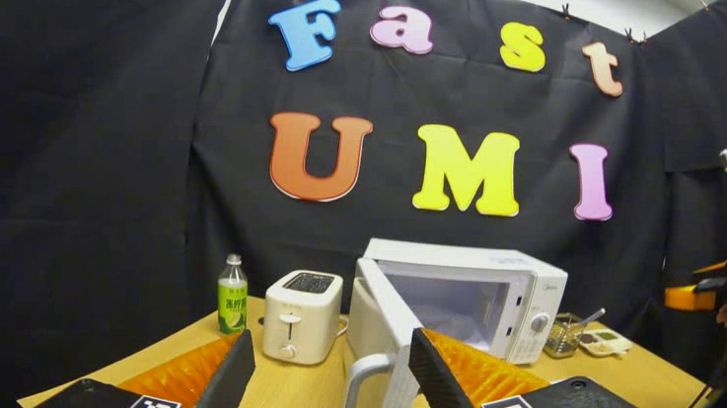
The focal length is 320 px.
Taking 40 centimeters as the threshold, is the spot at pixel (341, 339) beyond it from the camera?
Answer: Yes
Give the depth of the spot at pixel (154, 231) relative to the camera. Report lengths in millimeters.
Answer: 762 millimeters
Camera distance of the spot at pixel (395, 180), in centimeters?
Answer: 93 centimeters
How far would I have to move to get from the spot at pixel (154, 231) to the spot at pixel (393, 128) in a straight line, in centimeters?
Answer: 80 centimeters
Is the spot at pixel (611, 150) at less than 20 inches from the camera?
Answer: No
